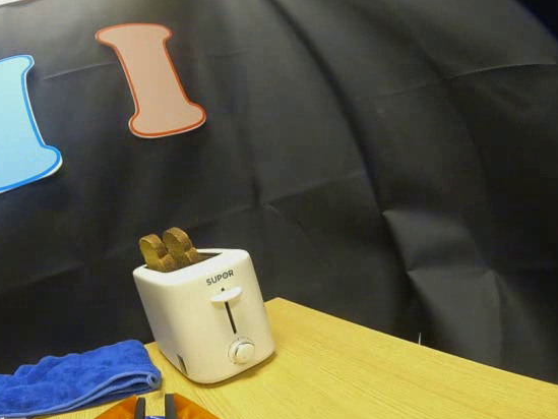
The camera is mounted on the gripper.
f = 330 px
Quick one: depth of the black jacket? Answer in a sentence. This photo doesn't show any black jacket.
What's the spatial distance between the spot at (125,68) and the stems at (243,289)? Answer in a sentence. I don't see any stems in this image.
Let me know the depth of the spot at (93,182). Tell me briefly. About 510 mm.
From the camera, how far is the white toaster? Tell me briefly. Close to 341 mm.
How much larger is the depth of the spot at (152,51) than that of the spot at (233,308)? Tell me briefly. 269 mm behind.
